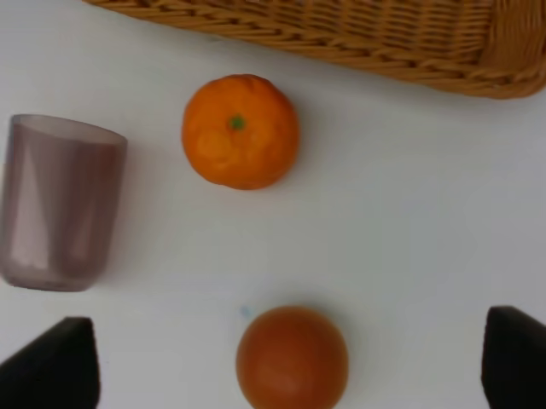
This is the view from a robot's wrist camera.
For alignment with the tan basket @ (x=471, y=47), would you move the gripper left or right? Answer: right
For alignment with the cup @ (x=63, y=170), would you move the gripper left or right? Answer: left
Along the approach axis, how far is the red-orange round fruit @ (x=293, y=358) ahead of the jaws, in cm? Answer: 13
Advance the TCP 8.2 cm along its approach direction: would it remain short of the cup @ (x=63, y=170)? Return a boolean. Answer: True
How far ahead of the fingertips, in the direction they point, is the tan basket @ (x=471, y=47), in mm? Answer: 247
